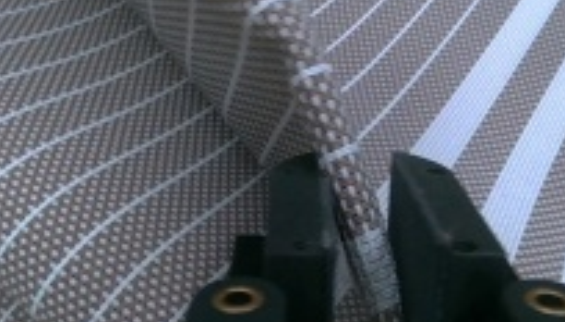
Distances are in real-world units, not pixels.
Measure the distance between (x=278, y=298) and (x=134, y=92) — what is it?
10.8 cm

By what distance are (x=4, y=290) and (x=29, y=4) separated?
3.64 inches

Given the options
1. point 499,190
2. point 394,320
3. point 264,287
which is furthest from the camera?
point 499,190

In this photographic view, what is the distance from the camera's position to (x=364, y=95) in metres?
0.184

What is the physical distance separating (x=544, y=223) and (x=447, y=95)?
0.160 ft

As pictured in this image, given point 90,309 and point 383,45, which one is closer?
point 90,309

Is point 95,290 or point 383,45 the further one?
point 383,45

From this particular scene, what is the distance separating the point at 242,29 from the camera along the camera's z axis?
103mm

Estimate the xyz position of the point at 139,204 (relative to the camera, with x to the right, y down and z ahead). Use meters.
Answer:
(-0.028, 0.009, 0.120)

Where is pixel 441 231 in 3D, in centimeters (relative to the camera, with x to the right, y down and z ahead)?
(2.1, 0.9, 8.0)

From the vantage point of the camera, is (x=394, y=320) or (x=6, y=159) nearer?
(x=394, y=320)

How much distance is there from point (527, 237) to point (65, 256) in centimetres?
11.4

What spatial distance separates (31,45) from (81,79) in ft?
0.061

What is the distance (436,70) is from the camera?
0.190m

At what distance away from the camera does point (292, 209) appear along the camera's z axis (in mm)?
86

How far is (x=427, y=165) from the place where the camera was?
10.6cm

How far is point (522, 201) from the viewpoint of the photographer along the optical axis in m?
0.164

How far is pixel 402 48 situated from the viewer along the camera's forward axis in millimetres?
195

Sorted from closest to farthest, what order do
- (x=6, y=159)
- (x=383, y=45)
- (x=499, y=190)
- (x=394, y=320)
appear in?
(x=394, y=320) → (x=6, y=159) → (x=499, y=190) → (x=383, y=45)

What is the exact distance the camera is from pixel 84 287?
11.5cm

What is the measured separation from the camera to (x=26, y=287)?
0.421 feet

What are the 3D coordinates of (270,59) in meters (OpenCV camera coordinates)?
(-0.002, -0.017, 0.100)

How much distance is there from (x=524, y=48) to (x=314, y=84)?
0.413 ft
